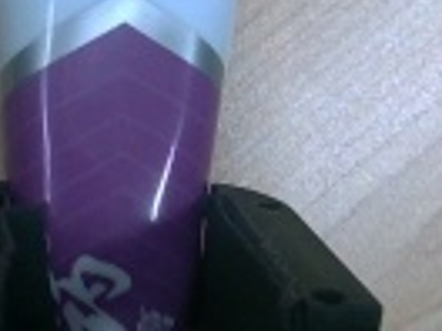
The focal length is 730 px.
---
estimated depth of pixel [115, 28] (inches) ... 3
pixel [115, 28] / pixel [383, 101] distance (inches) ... 2
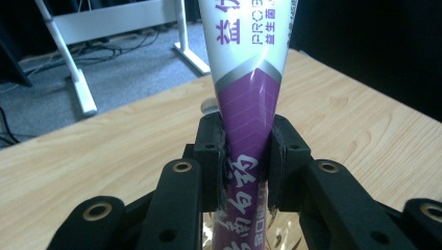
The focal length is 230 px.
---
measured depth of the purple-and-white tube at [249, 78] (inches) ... 3
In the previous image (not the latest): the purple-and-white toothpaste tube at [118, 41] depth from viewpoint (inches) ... 3
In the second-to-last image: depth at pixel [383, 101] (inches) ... 5
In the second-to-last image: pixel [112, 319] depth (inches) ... 3
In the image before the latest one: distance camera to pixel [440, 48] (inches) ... 5
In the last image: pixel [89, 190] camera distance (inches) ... 10
